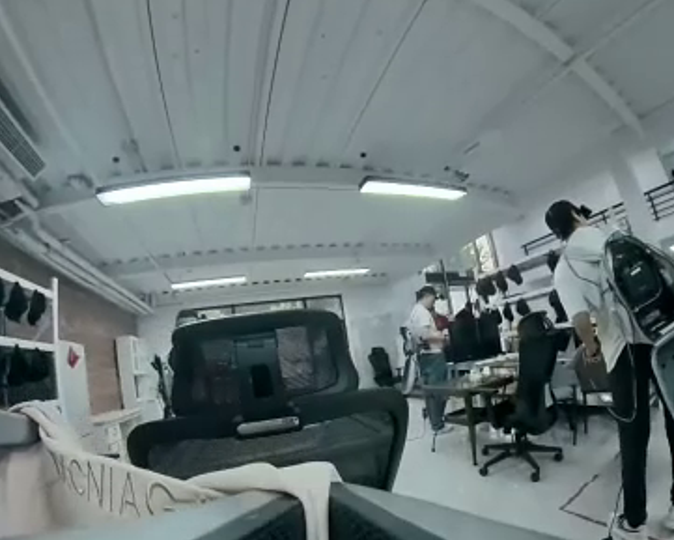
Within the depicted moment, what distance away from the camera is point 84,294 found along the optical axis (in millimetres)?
3231

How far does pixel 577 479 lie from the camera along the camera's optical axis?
3.893 ft

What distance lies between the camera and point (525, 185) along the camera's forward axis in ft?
11.63

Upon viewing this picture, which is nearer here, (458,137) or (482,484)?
(482,484)

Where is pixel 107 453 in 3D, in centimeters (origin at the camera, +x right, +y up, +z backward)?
(-236.5, -170.5, -194.1)

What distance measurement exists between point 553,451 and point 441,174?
2.97 meters

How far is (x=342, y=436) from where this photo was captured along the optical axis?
0.45m

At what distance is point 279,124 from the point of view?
2221mm

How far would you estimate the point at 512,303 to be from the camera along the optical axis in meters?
3.32

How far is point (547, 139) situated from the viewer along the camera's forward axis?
2.62 meters

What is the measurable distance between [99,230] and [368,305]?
14.064 ft

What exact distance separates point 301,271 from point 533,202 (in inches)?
144.75

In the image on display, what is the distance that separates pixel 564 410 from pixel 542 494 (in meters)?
1.56

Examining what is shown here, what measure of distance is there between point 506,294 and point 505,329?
46.7cm

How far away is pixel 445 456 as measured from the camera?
2.08m

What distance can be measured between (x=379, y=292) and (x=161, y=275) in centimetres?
380.6

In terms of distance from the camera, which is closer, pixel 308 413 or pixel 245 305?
pixel 308 413

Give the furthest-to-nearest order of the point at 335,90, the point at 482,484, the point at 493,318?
the point at 493,318 > the point at 335,90 > the point at 482,484

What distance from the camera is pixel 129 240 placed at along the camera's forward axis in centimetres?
321.3

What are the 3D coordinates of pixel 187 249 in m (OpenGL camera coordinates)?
(-2.145, 0.370, -3.873)

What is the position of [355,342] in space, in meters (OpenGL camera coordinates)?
(0.339, -1.279, -4.876)

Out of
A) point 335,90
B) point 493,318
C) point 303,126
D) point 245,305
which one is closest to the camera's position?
point 335,90

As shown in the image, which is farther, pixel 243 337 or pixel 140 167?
pixel 140 167
